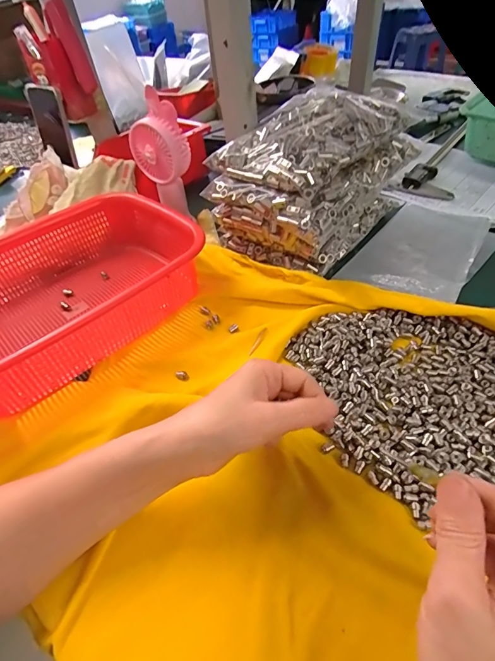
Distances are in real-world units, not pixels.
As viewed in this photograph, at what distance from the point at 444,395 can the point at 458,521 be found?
16.5 cm

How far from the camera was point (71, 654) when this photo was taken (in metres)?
0.221

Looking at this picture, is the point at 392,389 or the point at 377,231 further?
the point at 377,231

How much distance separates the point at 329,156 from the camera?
0.369 metres

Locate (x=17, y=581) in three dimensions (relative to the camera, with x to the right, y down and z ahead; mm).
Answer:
(-137, 149, 220)

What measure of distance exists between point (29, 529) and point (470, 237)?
0.533 m

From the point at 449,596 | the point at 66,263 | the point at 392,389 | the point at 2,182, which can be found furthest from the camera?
the point at 2,182

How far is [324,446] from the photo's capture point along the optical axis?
0.297 m

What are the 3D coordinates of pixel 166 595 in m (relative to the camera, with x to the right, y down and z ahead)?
(-0.051, 0.169, 0.237)

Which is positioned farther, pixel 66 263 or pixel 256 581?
pixel 66 263

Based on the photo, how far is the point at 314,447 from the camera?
29.8cm

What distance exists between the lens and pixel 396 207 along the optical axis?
1.695 ft

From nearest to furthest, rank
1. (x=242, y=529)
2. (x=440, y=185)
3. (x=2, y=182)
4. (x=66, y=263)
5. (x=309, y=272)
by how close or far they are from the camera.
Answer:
1. (x=242, y=529)
2. (x=309, y=272)
3. (x=66, y=263)
4. (x=440, y=185)
5. (x=2, y=182)

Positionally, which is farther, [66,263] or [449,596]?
[66,263]

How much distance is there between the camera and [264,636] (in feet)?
0.722

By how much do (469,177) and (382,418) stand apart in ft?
1.528

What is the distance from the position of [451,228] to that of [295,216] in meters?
0.248

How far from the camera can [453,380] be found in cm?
32.5

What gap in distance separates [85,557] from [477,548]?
0.768ft

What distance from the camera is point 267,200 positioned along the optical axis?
14.92 inches

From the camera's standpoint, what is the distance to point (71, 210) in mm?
459

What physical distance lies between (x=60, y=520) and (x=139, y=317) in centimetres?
20.1

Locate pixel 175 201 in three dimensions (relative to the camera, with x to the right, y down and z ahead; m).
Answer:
(-0.101, -0.180, 0.519)
